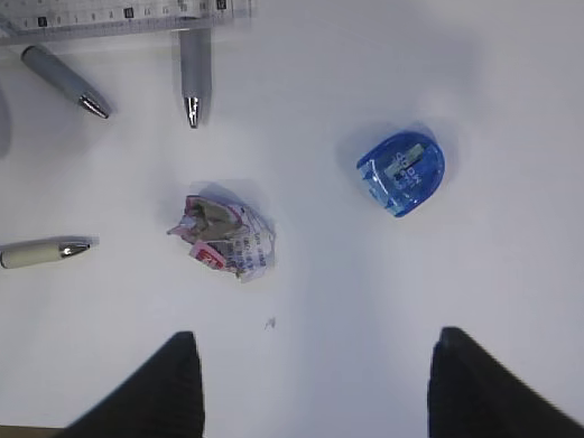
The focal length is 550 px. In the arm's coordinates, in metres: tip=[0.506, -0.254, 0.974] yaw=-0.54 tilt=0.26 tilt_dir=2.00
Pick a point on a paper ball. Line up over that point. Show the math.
Paper ball: pixel (223, 235)
Where the gripper would land: (375, 191)
Offset right in the picture ~ -0.078 m
Offset up in the picture ~ -0.026 m
Picture right, in the arm's axes = (cos(yaw), sin(yaw)) = (cos(-0.54), sin(-0.54)) = (0.858, -0.514)
Picture up, in the arm's axes = (-sin(yaw), cos(yaw)) = (0.514, 0.858)
Move = offset right * picture right + offset up * picture up = -0.078 * (0.858, -0.514) + (-0.026) * (0.514, 0.858) = (-0.080, 0.018) m
Goal = tip + move = (0.506, -0.254) + (-0.080, 0.018) = (0.426, -0.236) m
Length of the move = sqrt((-0.080)**2 + 0.018**2) = 0.082 m
Already lined up (within 0.02 m)? 0.082 >= 0.02, so no
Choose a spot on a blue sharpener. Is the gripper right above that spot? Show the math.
Blue sharpener: pixel (404, 170)
Where the gripper would land: (375, 191)
Offset right in the picture ~ 0.014 m
Offset up in the picture ~ 0.012 m
Picture right, in the arm's axes = (cos(yaw), sin(yaw)) = (cos(-0.54), sin(-0.54)) = (0.858, -0.514)
Picture up, in the arm's axes = (-sin(yaw), cos(yaw)) = (0.514, 0.858)
Move = offset right * picture right + offset up * picture up = 0.014 * (0.858, -0.514) + 0.012 * (0.514, 0.858) = (0.018, 0.003) m
Goal = tip + move = (0.506, -0.254) + (0.018, 0.003) = (0.524, -0.251) m
Length of the move = sqrt(0.018**2 + 0.003**2) = 0.018 m
Lined up (within 0.02 m)? 0.018 < 0.02, so yes
